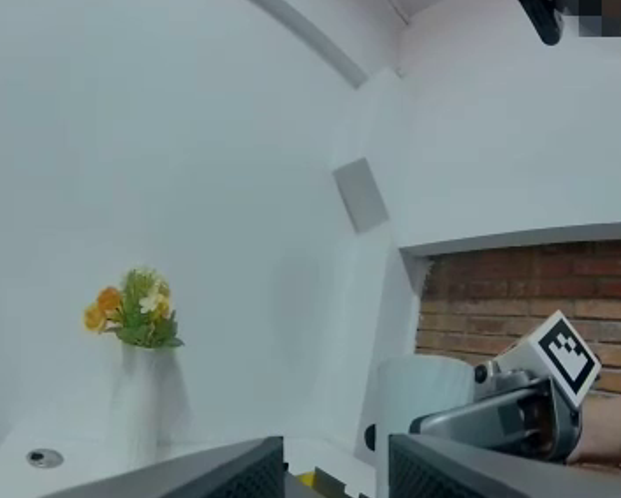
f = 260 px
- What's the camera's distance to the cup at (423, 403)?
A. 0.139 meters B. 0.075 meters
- A
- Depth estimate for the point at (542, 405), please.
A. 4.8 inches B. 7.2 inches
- A
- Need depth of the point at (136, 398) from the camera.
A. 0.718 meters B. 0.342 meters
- B
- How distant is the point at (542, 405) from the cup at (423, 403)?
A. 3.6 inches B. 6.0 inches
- A
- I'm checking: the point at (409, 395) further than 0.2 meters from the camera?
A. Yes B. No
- B
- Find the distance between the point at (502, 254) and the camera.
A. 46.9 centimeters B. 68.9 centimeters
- B
